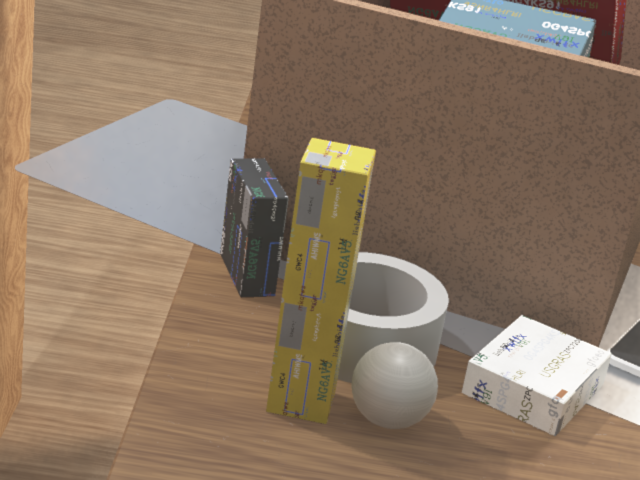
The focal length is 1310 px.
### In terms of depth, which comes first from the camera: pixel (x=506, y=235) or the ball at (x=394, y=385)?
the ball at (x=394, y=385)

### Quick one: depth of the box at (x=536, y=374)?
897 mm

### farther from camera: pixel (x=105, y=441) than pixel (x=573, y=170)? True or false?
true

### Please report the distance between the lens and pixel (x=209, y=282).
1005 mm

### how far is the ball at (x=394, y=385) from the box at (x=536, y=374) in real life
119 mm

